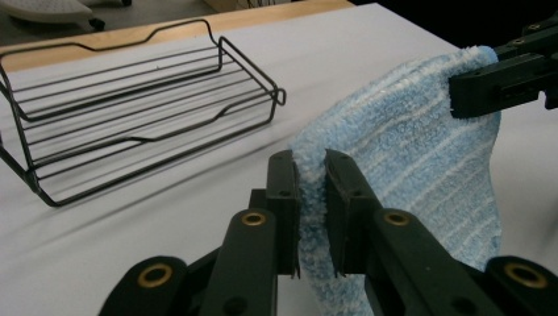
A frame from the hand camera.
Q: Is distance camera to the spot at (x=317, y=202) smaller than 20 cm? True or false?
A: true
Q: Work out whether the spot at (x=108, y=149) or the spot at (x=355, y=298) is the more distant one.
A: the spot at (x=108, y=149)
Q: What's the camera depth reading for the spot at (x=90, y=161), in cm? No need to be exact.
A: 24 cm
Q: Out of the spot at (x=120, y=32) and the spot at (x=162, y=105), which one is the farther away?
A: the spot at (x=120, y=32)
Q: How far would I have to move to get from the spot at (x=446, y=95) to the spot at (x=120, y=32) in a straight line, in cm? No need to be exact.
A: 44 cm
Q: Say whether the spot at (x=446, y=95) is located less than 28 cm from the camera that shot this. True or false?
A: true
